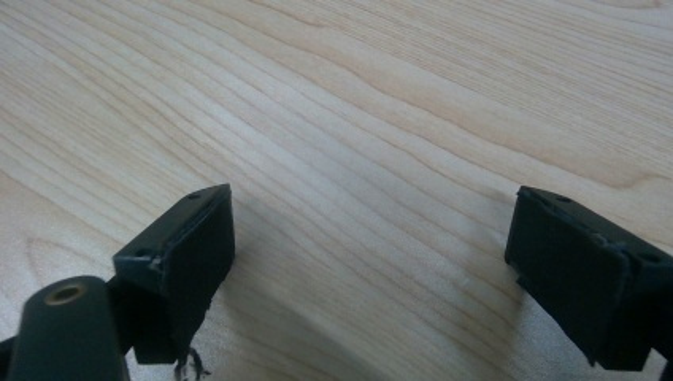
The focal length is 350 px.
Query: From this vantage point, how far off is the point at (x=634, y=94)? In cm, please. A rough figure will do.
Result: 13 cm.
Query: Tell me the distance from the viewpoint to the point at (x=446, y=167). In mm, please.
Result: 118 mm.
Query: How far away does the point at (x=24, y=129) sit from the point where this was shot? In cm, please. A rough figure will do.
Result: 13 cm.
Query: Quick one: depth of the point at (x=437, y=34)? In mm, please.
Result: 146 mm.
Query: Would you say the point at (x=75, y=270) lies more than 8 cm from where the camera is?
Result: Yes.
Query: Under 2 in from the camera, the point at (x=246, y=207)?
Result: No.
